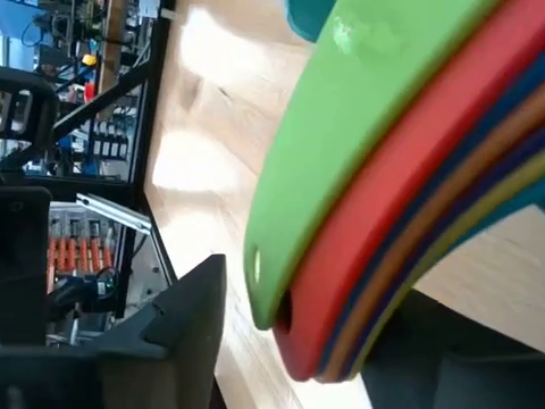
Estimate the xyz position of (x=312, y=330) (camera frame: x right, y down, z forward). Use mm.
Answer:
(7, 22, 67)

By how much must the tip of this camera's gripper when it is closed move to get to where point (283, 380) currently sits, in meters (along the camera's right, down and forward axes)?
(0.004, 0.092, 0.123)

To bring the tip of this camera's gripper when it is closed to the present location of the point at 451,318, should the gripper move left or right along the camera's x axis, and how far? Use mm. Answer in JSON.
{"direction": "right", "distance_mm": 30}

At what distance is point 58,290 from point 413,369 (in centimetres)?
75.2

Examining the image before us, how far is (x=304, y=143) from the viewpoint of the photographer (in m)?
0.06

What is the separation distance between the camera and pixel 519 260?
120 mm

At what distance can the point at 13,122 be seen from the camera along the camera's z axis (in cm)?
16.2

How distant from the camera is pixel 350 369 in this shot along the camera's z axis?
7.3 cm

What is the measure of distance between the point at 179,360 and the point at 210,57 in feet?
1.23

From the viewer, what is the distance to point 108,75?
161.2 centimetres

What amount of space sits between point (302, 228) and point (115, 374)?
0.04m

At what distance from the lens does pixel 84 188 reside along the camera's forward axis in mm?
598

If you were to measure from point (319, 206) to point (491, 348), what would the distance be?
0.04m

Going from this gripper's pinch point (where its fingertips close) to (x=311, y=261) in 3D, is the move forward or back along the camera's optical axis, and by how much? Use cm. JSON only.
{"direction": "back", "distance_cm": 4.6}

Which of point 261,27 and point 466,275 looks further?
point 261,27

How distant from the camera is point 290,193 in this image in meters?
0.06

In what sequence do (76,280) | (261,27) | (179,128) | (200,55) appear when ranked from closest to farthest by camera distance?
1. (261,27)
2. (200,55)
3. (179,128)
4. (76,280)

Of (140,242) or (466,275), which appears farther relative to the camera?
(140,242)

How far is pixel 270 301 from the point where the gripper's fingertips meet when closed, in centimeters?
3.8

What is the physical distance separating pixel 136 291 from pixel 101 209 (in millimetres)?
159

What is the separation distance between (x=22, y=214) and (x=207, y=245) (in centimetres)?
21.0

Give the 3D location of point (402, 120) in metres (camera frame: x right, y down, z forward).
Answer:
(0.017, -0.011, 0.050)

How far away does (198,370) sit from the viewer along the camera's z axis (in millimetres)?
71

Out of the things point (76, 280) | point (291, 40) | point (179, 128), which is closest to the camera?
point (291, 40)

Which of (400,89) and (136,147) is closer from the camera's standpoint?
(400,89)

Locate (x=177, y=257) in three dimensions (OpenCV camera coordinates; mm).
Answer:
(-116, 64, 443)

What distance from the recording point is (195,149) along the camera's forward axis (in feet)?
1.33
